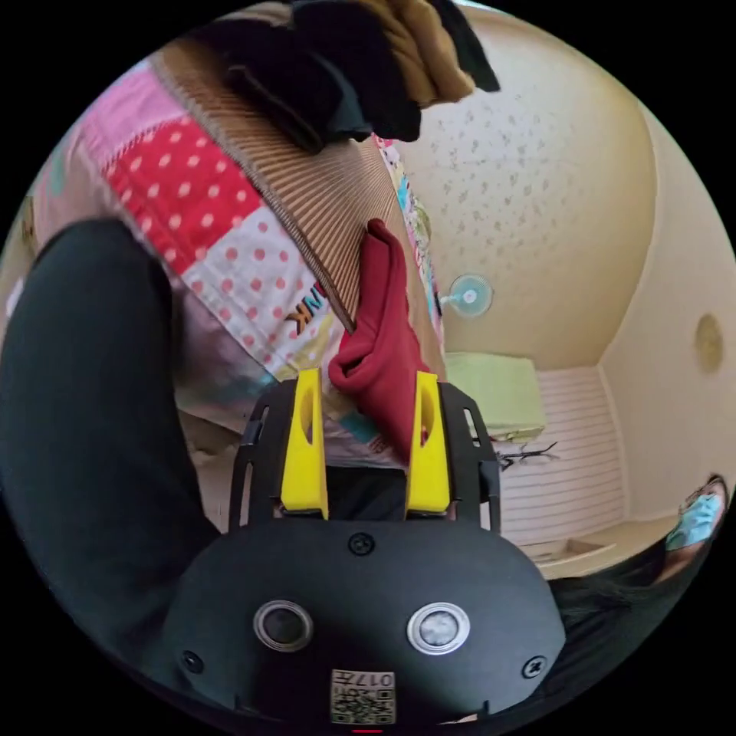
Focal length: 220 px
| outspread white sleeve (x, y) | Not found. |
| camera depth of pixel <498, 362> | 2.153 meters. |
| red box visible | No. |
| can see the striped mat | Yes. |
| depth reading for pixel <330, 184> | 0.223 meters. |
